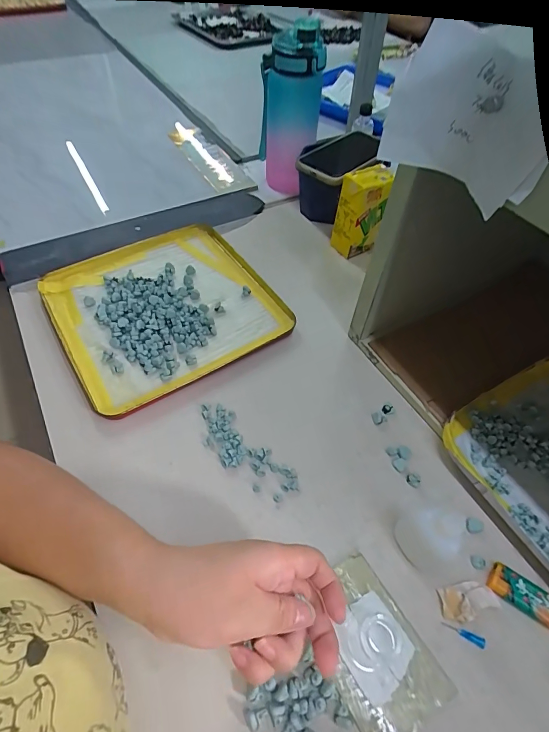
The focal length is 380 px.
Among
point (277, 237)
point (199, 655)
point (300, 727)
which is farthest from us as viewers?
point (277, 237)

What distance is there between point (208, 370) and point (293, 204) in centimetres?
36.8

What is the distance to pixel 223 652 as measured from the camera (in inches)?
10.84

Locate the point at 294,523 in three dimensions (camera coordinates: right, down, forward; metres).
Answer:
(0.017, 0.137, 0.333)

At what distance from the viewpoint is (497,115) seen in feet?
0.723

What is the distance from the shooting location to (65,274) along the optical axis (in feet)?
1.618

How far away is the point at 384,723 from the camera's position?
253 mm

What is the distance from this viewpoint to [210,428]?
0.377m

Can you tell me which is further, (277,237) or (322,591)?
(277,237)

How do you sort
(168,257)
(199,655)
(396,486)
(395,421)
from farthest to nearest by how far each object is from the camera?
1. (168,257)
2. (395,421)
3. (396,486)
4. (199,655)

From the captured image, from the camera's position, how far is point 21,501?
0.879 feet

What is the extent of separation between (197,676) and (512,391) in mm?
376

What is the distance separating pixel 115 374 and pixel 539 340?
50.2 cm

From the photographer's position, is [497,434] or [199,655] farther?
[497,434]

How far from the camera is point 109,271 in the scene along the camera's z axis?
0.500m

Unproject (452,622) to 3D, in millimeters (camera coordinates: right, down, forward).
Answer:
(134, 193, 289)

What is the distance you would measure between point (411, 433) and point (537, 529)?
0.404 feet

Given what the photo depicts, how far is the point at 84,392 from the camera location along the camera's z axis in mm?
394

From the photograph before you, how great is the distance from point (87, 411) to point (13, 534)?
0.492 feet

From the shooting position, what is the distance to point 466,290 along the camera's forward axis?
481 mm

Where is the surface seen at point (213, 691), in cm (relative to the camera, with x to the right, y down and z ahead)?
(-4.2, 22.3, 26.4)

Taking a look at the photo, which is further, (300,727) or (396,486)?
(396,486)

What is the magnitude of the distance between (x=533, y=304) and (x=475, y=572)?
347mm
